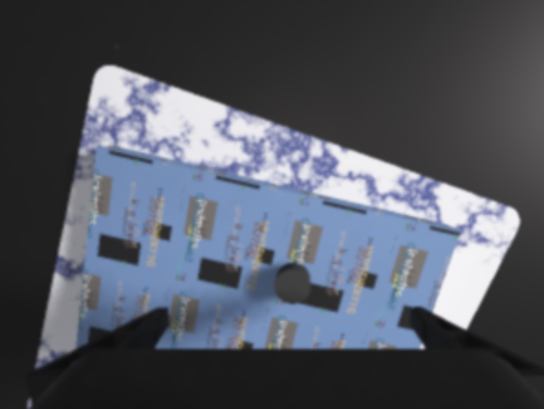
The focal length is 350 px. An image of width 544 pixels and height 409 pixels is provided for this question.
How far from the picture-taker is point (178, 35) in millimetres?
206

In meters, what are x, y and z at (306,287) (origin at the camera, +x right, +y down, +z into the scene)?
(0.020, 0.046, 0.186)

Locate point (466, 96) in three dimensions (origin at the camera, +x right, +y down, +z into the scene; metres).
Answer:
(0.111, -0.059, 0.195)

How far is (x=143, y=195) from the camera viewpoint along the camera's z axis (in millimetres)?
201

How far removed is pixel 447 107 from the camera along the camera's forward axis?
0.197 meters

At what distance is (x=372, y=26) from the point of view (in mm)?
195

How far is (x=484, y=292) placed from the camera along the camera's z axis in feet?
0.687

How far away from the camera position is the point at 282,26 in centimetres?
20.0

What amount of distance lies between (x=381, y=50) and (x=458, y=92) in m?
0.050

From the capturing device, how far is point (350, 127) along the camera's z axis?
204mm

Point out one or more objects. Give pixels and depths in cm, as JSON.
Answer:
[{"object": "book", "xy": [239, 254], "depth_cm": 20.1}, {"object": "cap", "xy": [292, 283], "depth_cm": 18.6}]

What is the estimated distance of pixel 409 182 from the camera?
0.204 metres
